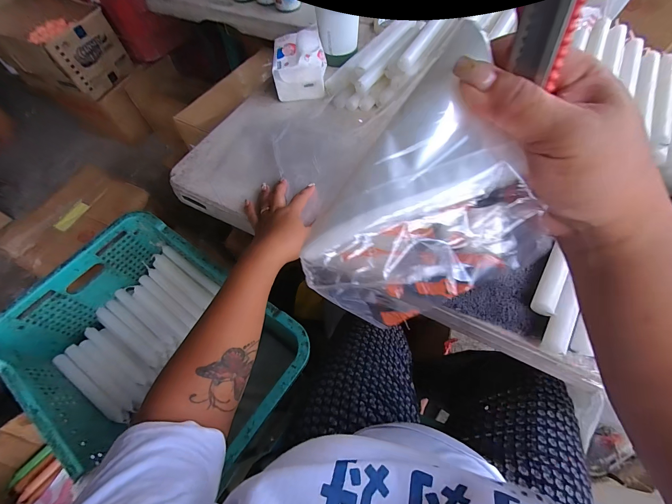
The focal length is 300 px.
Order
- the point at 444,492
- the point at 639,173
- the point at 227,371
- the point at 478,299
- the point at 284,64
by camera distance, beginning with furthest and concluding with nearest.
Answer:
the point at 284,64 > the point at 478,299 > the point at 227,371 > the point at 444,492 > the point at 639,173

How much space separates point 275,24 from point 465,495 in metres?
1.03

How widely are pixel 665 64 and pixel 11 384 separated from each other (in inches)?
44.49

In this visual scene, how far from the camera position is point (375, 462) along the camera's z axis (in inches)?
8.31

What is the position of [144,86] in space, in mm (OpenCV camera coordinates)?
(-924, -797, 1428)

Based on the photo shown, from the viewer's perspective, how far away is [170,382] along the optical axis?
0.30 meters

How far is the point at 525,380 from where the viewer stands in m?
0.48

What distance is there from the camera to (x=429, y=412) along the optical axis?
2.620 ft

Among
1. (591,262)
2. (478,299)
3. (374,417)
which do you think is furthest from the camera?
(374,417)

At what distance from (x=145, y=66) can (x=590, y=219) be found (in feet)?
6.59

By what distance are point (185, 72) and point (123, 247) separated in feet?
4.64

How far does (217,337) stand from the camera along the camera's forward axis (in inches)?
12.60

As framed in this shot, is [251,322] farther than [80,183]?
No

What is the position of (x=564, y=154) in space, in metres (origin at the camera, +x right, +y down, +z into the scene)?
(0.103, -0.044, 0.134)

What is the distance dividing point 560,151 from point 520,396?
0.46 m

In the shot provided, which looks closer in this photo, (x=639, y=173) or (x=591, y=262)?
(x=639, y=173)

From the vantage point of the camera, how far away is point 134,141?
5.374 feet

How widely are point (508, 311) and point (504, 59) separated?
11.17 inches

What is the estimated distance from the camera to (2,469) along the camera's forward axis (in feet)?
2.00

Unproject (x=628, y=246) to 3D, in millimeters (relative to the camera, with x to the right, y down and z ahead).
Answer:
(143, -3, 145)

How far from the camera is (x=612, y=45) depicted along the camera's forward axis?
1.390ft

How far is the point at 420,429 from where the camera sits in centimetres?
38.2

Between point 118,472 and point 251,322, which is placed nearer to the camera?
point 118,472
